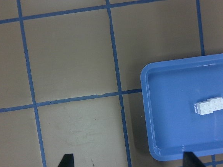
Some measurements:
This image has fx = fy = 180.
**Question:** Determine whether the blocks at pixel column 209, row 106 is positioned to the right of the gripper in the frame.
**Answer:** yes

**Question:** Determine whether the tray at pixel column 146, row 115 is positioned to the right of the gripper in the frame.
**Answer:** yes

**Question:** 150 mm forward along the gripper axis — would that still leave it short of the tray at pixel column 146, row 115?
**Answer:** yes

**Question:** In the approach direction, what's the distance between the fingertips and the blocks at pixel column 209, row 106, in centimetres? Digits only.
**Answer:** 32

